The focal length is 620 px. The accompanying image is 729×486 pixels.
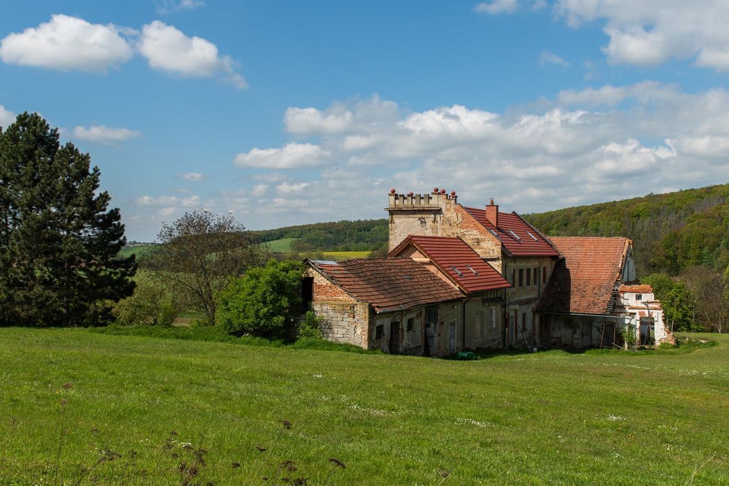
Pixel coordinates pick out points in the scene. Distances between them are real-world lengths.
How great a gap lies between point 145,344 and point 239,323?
463cm

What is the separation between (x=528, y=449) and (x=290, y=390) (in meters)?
5.79

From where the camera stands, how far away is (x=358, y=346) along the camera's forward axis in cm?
2725

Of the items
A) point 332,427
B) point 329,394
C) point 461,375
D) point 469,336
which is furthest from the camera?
point 469,336

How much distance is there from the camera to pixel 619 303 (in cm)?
4085

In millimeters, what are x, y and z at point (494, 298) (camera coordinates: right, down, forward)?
(7894, 3388, 37521)

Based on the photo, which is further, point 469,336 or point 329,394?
point 469,336

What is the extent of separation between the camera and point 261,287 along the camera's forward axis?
2752 cm

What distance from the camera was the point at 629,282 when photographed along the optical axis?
154ft

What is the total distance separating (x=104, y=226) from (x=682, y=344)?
3729 cm

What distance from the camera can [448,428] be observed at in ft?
36.9

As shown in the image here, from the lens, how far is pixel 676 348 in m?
38.6

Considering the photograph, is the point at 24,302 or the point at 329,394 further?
the point at 24,302

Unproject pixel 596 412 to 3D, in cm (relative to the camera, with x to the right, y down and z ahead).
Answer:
(542, 396, 1431)

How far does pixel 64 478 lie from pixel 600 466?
23.9 ft

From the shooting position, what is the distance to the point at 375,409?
40.8 feet

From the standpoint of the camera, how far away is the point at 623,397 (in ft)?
54.4

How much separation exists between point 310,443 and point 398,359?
15.2 meters

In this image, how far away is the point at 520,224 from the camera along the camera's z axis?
4750 centimetres

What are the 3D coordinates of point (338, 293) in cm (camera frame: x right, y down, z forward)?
(-112, 225, 2786)

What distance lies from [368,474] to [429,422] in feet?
13.6

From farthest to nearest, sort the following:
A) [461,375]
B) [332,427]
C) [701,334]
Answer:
[701,334] > [461,375] > [332,427]
